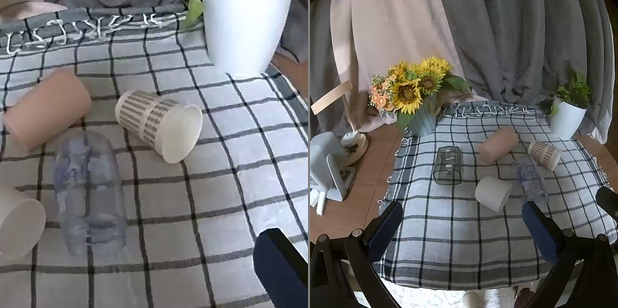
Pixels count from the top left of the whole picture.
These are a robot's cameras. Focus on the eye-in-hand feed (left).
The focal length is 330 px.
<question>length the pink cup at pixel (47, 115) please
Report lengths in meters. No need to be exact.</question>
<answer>0.11 metres</answer>
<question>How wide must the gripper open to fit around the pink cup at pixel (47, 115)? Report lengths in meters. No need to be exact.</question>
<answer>0.07 metres</answer>
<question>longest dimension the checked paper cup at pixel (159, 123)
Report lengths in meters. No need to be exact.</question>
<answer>0.11 metres</answer>
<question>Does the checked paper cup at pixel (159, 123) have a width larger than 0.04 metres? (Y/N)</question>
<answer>Y</answer>
